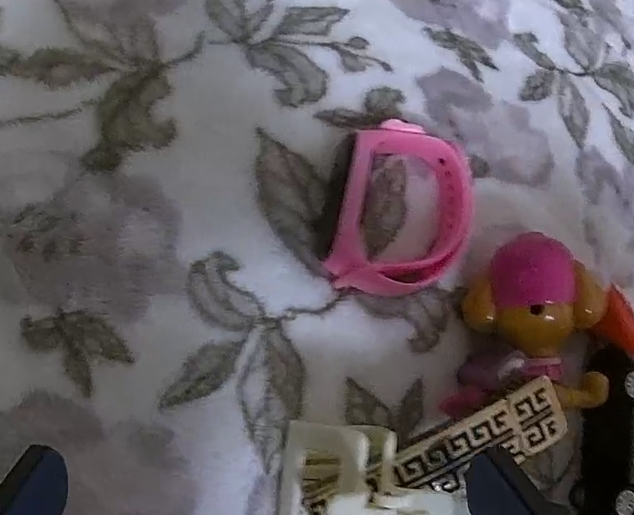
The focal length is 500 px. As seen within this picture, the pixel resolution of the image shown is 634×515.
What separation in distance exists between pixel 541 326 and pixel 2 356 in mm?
169

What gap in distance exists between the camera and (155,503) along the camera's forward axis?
0.131 m

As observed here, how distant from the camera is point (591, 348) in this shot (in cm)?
19.1

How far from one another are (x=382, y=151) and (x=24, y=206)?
4.90 inches

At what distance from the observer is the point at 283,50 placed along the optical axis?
0.590ft

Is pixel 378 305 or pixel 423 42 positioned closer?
pixel 378 305

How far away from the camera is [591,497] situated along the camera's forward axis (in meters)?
0.157

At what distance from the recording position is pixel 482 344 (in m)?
0.175

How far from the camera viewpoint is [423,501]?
0.113m

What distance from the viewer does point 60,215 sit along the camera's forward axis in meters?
0.143

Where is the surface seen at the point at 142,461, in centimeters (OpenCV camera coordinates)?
(-5.1, 6.0, 13.3)

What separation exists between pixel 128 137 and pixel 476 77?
0.484ft

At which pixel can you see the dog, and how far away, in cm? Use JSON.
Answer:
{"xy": [530, 312], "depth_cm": 15.0}

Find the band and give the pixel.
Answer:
(395, 206)

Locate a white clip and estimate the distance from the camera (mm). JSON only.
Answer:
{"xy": [359, 512], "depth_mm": 106}

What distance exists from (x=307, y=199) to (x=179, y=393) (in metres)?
0.076

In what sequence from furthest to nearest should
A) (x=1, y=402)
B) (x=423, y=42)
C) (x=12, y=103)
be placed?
(x=423, y=42) → (x=12, y=103) → (x=1, y=402)

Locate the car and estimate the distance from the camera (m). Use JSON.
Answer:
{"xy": [619, 442], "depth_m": 0.152}

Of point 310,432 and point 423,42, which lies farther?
point 423,42

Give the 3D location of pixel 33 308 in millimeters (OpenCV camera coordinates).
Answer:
(-85, 14, 134)

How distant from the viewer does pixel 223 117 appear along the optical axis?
166mm

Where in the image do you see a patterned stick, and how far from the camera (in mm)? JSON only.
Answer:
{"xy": [477, 430], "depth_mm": 132}
